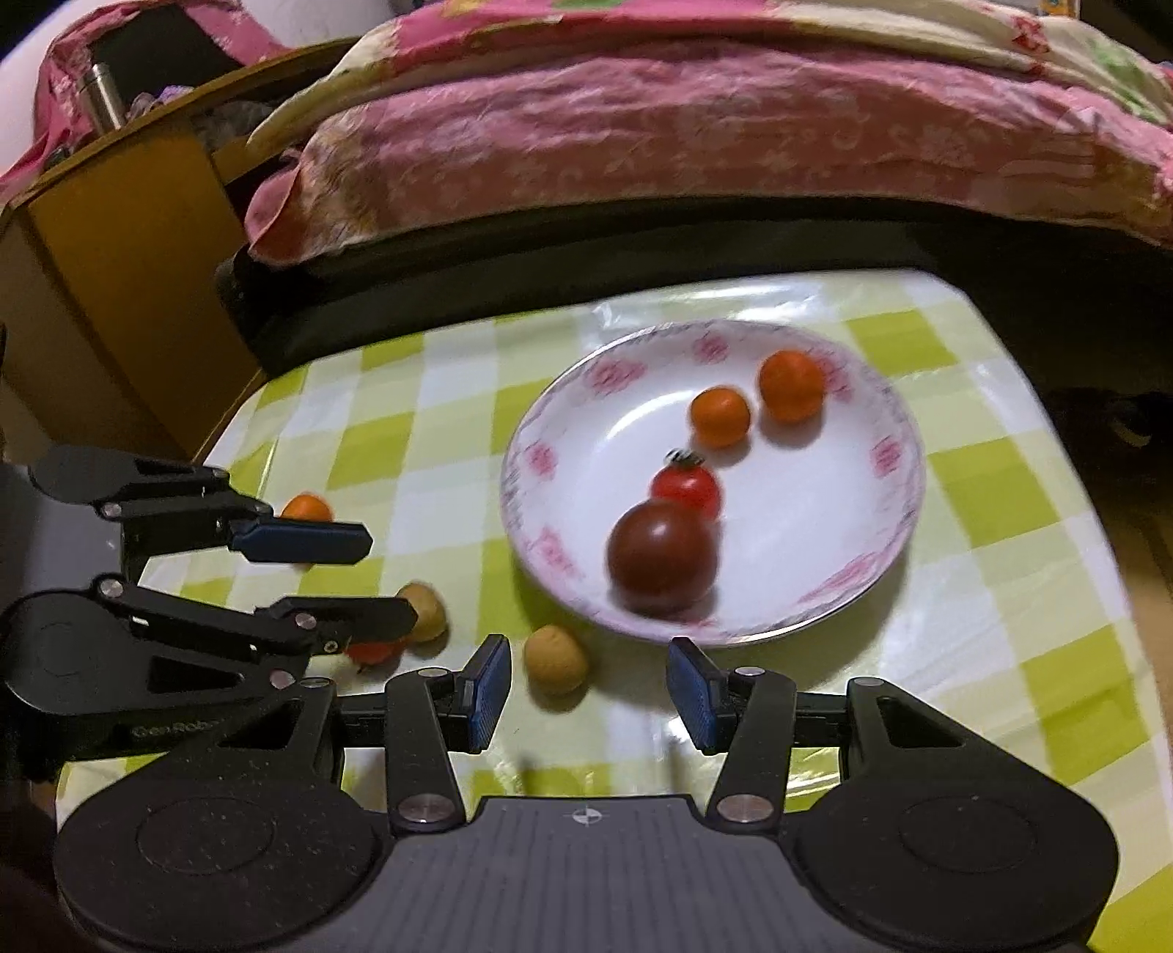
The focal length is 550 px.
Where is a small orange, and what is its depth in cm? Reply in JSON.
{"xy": [718, 411], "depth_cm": 24.6}
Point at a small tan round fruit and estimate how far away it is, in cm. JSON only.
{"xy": [556, 660], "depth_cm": 20.2}
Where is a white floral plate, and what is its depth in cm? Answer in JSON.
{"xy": [820, 511], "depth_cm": 22.5}
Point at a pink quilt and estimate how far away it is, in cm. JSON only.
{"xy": [674, 117], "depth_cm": 27.5}
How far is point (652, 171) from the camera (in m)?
0.303
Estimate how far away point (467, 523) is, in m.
0.279
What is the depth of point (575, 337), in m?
0.343
